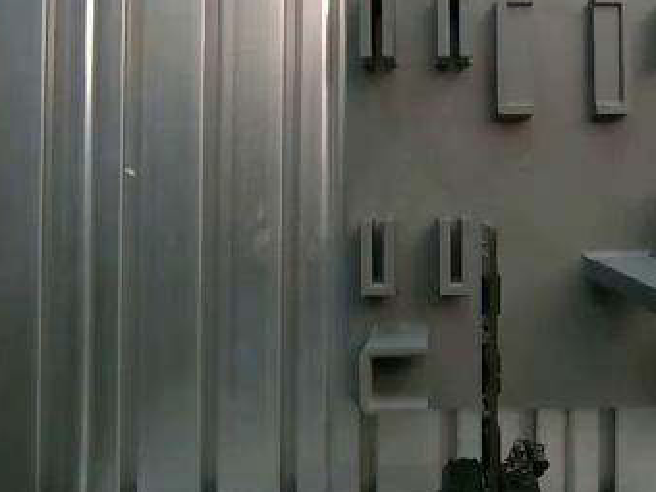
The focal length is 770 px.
### Camera-to-spot at (x=139, y=166) range? Round it.
~39 cm.

### what depth is the spot at (x=556, y=307) at
Round it.
~37 cm.

### What is the depth value of the spot at (x=195, y=398)? Round it.
~40 cm.

### What's the z-distance of the spot at (x=427, y=236) from the camera? Round it.
~37 cm.

### I'm wondering how far the spot at (x=556, y=307) is from the spot at (x=145, y=14). Round it.
~25 cm.

